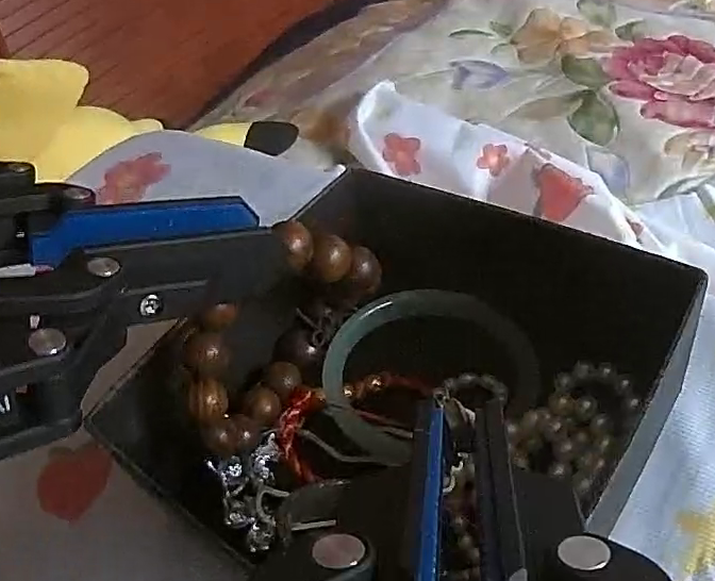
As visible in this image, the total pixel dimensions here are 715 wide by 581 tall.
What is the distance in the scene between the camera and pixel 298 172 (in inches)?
13.46

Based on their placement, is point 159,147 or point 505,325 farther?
point 159,147

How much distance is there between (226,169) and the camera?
1.188ft

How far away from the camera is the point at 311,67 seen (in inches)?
37.62

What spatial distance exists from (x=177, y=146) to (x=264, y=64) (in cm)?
72.2

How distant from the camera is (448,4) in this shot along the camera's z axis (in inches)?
41.11

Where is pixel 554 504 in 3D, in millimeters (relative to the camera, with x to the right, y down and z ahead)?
(28, 31, 89)

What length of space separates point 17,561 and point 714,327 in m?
0.272

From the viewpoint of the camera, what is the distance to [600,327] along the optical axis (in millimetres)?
190

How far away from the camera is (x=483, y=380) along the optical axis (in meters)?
0.212

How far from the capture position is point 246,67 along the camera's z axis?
1.095 metres

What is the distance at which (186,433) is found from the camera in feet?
0.663

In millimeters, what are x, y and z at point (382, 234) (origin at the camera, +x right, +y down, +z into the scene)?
(9, -20, 230)

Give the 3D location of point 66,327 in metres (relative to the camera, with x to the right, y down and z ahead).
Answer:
(-0.055, 0.007, 0.115)

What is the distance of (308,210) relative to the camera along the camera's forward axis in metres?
0.219

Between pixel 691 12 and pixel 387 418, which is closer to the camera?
pixel 387 418

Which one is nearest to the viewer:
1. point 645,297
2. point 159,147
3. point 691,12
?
point 645,297

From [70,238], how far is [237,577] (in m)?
0.113

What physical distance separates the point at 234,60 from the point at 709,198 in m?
0.800

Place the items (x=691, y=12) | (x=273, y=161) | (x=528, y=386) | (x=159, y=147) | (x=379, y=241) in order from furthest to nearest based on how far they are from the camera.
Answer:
1. (x=691, y=12)
2. (x=159, y=147)
3. (x=273, y=161)
4. (x=379, y=241)
5. (x=528, y=386)

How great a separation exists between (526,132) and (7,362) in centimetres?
77.4

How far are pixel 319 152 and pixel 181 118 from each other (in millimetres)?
380

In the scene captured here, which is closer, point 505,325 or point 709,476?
point 709,476
